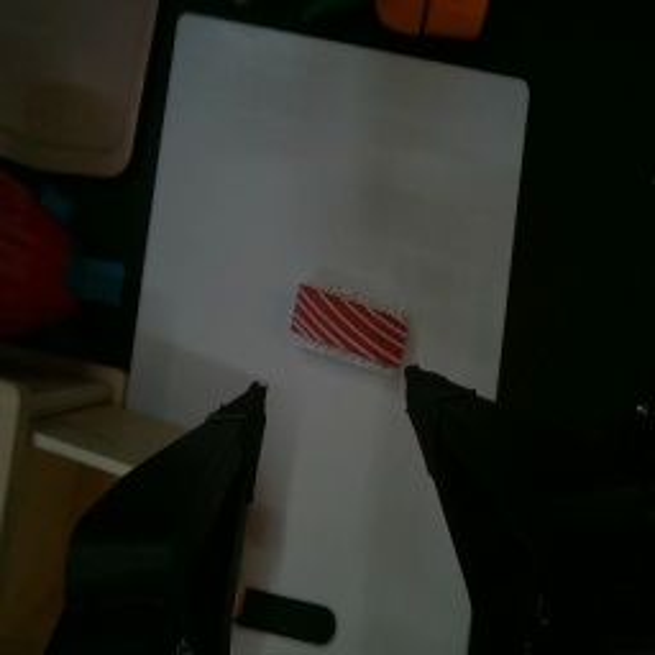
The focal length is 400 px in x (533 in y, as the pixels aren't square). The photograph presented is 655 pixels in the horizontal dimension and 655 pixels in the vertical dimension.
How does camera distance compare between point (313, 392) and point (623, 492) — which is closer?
point (623, 492)

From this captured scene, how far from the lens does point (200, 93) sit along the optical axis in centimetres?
30.6

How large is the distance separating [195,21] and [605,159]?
1.041 feet

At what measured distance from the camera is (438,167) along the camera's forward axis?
0.295 m

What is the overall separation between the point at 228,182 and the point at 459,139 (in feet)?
0.569

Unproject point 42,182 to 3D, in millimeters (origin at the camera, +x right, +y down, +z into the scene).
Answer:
(-224, -87, 310)

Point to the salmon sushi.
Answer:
[349,323]

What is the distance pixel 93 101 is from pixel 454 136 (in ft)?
0.908

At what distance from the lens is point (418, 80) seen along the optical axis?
0.974 ft

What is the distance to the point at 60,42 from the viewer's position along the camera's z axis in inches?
12.20

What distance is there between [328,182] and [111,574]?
0.260m

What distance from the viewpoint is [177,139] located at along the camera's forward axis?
306mm

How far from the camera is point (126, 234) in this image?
1.007 feet

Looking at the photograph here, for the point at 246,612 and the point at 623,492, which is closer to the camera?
the point at 623,492

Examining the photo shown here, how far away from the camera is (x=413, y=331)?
0.966 ft

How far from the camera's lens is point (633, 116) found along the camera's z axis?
29.0 cm

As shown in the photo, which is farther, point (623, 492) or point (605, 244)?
point (605, 244)

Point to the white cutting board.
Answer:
[257,487]

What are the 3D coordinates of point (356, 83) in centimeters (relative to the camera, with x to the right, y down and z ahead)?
(2.1, -13.9, 29.9)
